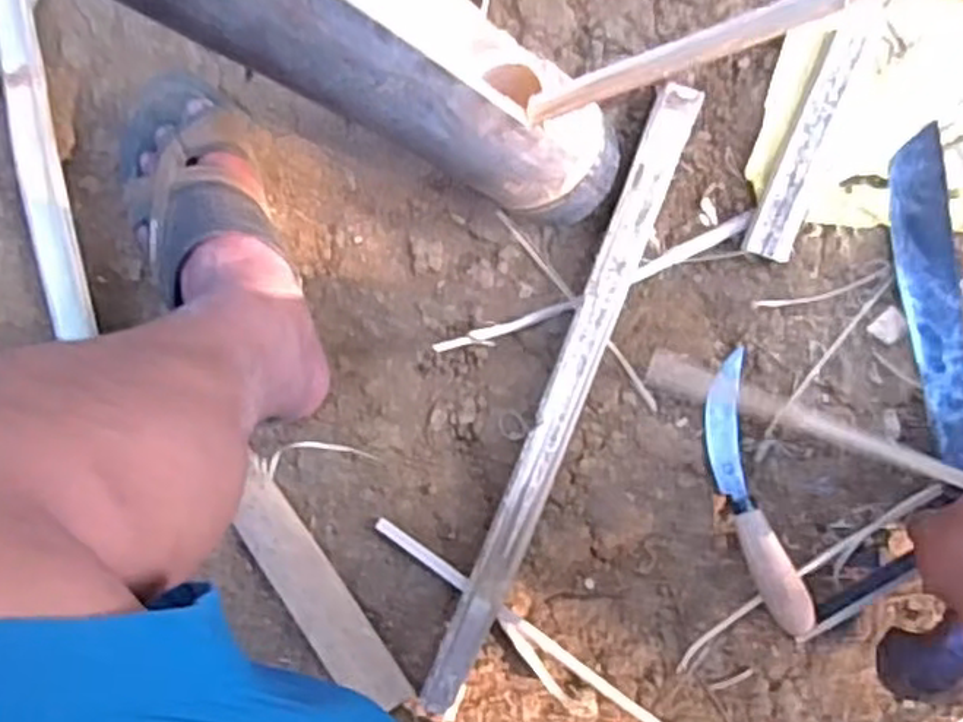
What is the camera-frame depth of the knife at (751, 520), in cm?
65.8
